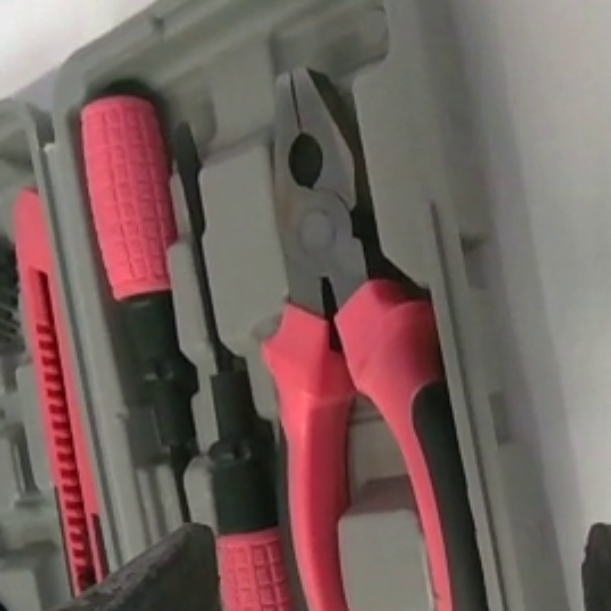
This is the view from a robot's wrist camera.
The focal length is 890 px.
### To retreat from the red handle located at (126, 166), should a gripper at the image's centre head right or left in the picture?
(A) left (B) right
B

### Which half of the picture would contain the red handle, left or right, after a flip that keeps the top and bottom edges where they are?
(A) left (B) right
B

